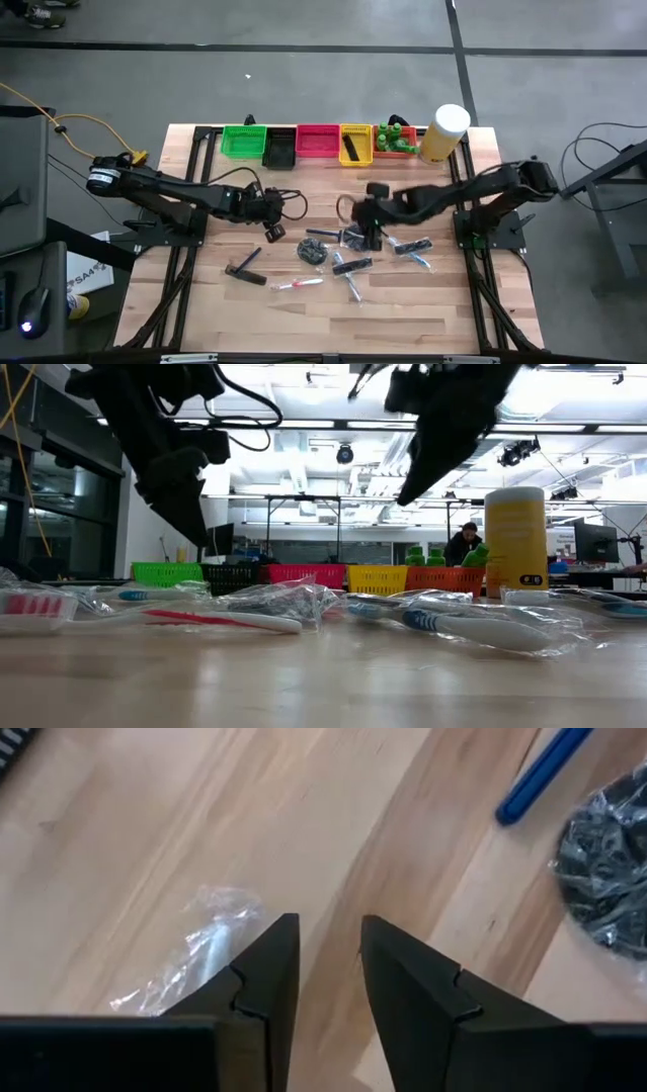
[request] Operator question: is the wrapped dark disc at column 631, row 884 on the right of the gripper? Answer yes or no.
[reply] Yes
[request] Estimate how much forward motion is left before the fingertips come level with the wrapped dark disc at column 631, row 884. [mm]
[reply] 48 mm
